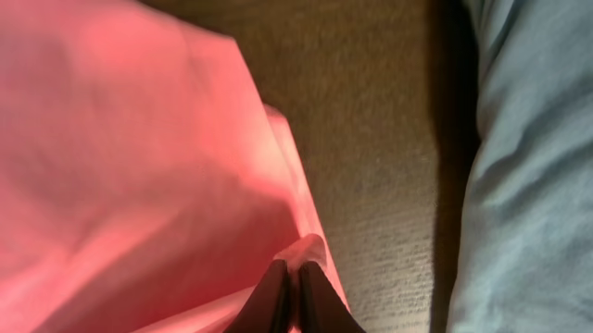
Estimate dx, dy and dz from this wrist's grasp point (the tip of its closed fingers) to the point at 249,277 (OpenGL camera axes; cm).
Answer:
(-2.0, -1.6, -4.3)

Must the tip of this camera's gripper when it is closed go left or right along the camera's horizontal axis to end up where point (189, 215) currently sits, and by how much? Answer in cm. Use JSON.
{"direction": "left", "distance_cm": 4.7}

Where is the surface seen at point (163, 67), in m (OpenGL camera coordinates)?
(-0.058, 0.044, -0.134)

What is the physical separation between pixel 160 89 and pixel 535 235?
0.554 ft

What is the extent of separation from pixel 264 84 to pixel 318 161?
1.63 inches

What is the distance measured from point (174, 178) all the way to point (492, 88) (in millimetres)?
137

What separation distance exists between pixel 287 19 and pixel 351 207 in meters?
0.088

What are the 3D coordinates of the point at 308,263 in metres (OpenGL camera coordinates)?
(0.004, -0.029, -0.088)

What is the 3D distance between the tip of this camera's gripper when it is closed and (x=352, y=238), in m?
0.052

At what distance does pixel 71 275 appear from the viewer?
0.137 metres

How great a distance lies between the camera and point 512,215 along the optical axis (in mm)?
120

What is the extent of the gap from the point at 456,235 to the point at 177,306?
0.443ft

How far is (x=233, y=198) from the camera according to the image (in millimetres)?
137

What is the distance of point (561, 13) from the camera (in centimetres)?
10.8

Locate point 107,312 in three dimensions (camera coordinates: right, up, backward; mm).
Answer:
(-88, -69, -140)

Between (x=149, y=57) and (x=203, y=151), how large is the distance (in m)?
0.048

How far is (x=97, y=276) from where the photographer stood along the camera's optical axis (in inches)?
5.41

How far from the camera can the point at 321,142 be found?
135mm

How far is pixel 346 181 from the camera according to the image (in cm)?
13.7

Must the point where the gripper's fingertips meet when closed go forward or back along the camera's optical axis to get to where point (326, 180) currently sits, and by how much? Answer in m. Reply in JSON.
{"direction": "forward", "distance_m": 0.041}

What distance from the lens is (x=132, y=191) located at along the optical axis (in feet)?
0.446

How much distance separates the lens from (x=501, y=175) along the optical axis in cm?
11.9
